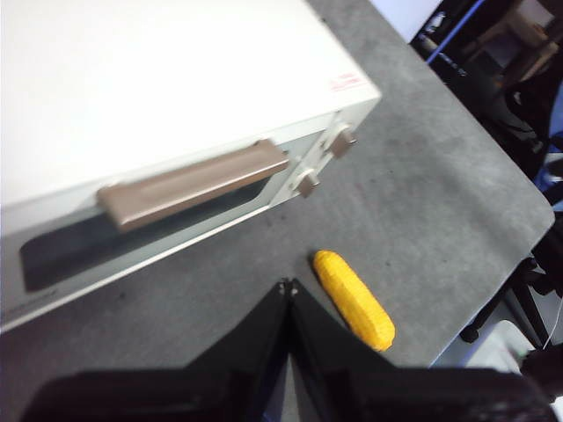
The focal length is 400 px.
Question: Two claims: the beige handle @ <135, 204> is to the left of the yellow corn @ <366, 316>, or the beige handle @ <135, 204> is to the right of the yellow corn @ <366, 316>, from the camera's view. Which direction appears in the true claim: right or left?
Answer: left

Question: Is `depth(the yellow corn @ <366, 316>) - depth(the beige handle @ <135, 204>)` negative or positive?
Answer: positive

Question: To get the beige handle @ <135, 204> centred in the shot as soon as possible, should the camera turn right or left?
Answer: left

